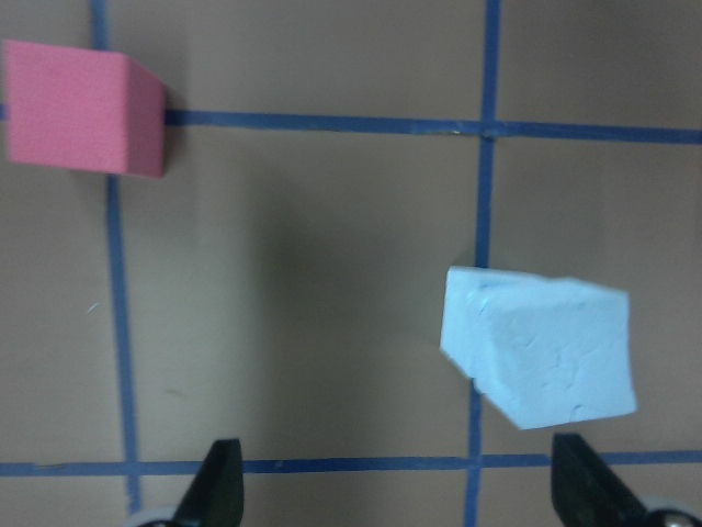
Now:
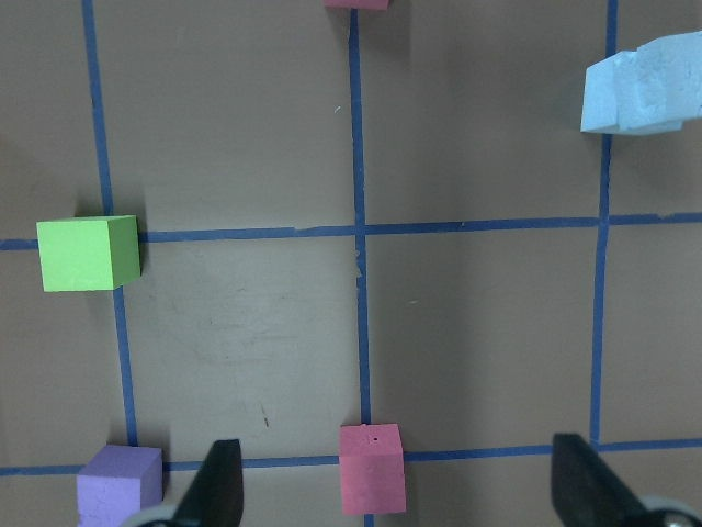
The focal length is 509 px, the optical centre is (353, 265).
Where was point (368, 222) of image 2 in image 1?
[138, 462]
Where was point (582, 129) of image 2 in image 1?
[442, 346]
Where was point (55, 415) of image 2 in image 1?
out of view
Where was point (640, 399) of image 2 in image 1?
out of view
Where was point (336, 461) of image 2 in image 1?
out of view
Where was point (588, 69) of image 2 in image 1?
[450, 271]
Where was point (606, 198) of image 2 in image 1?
[474, 435]
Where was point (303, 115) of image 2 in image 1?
[40, 316]
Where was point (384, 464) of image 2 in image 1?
out of view
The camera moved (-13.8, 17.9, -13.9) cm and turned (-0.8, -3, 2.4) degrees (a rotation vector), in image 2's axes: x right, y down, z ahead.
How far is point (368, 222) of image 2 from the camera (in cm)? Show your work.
In image 1: (138, 462)
Lens distortion: small
Corrected for the turn = (138, 462) rotated by (0.8, 3, -2.4) degrees = (178, 458)
Parallax in y = 458 - 222 = 236 px
Pixels from centre = 458 - 265 = 193 px
Depth = (focal length * move down - pixels from centre * move ahead) / parallax = (509 * 17.9 - 193 * (-13.9)) / 236 = (9111.1 - (-2682.7)) / 236 = 11793.8 / 236 = 50.0 cm
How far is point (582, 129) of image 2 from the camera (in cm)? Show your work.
In image 1: (442, 346)
Lens distortion: small
Corrected for the turn = (442, 346) rotated by (0.8, 3, -2.4) degrees = (473, 335)
Parallax in y = 335 - 129 = 206 px
Pixels from centre = 335 - 265 = 70 px
Depth = (focal length * move down - pixels from centre * move ahead) / parallax = (509 * 17.9 - 70 * (-13.9)) / 206 = (9111.1 - (-973)) / 206 = 10084.1 / 206 = 49.0 cm
